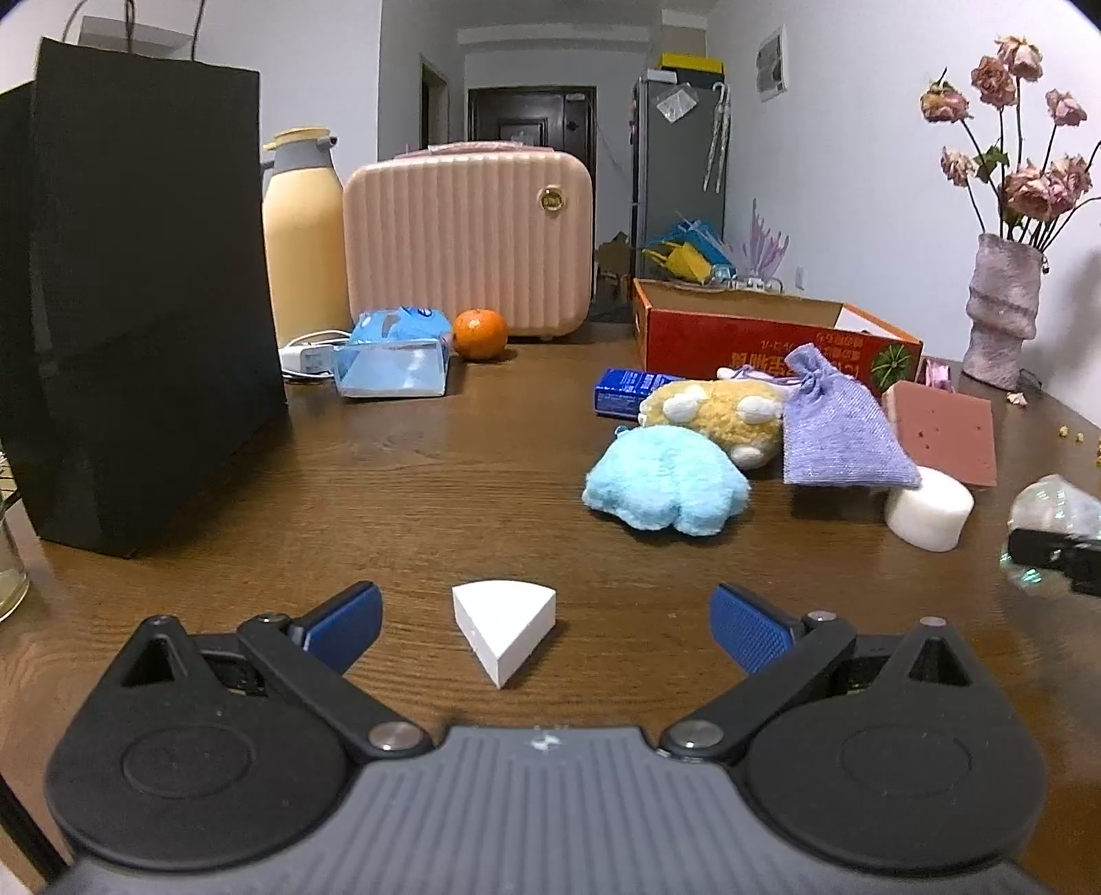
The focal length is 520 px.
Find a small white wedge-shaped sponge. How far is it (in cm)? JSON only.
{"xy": [504, 617], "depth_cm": 19.4}
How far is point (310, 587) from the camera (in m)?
0.233
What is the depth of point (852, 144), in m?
1.245
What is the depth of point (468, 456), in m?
0.358
